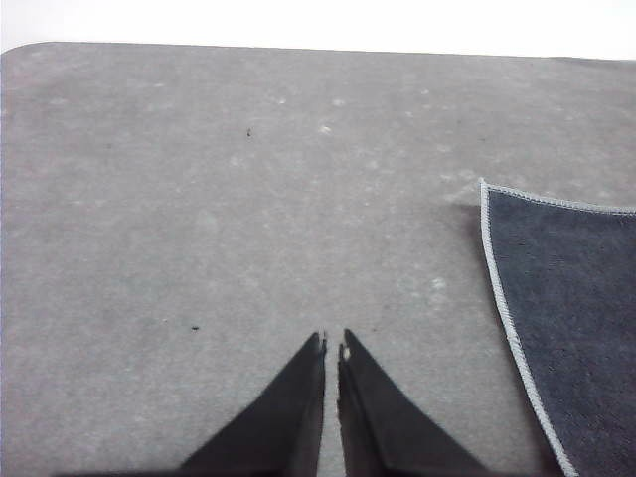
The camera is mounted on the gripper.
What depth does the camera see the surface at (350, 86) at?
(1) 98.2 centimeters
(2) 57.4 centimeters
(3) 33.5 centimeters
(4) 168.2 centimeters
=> 2
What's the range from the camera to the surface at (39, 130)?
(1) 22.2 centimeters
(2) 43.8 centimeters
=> 2
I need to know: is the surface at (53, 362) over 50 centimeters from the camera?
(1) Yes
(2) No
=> 2
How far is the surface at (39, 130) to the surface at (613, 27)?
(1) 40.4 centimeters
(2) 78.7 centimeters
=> 2
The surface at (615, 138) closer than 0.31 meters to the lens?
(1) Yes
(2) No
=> 2
